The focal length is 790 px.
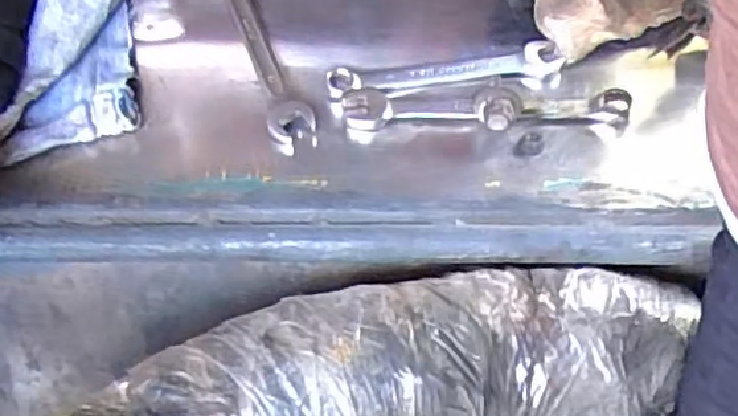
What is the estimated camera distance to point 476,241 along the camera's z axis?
36.1cm

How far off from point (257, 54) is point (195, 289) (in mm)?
130

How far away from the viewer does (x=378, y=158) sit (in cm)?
39.5

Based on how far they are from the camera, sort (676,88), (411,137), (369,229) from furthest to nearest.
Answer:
(676,88) → (411,137) → (369,229)

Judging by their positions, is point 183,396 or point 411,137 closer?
point 183,396

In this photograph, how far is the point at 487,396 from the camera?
0.325 m

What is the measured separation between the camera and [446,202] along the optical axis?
0.370 m

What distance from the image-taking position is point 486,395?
324 millimetres

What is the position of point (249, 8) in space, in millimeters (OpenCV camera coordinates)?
(-68, -112, 445)

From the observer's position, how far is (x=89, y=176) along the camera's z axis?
15.65 inches

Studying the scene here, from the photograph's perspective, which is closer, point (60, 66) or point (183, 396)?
point (183, 396)

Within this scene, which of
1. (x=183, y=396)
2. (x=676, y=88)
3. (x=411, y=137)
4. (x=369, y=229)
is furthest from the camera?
(x=676, y=88)

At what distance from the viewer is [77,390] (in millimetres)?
426

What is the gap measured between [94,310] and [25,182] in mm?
75

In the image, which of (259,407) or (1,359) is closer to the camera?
(259,407)

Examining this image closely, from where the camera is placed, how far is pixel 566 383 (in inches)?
13.05

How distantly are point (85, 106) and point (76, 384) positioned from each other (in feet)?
0.488

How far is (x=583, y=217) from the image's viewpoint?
36.4 cm

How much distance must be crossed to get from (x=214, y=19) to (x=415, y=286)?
205 millimetres

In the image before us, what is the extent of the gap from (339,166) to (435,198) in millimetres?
52

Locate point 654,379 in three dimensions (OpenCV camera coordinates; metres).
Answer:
(0.122, 0.073, 0.336)

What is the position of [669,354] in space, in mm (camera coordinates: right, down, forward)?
(129, 63, 338)

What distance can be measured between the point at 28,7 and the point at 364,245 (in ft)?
0.722
